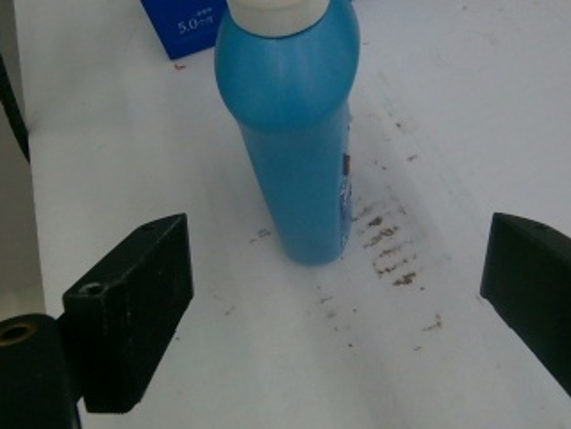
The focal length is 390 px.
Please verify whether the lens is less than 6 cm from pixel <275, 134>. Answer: no
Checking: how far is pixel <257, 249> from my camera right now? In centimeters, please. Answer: Somewhere near 27.7 cm.
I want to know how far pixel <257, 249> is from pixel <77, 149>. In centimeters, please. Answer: 18.5 cm
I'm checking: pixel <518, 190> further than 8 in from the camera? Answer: yes
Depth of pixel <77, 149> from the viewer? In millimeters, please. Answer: About 335 mm.
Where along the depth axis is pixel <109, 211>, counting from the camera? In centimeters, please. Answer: Maybe 30.5 cm.
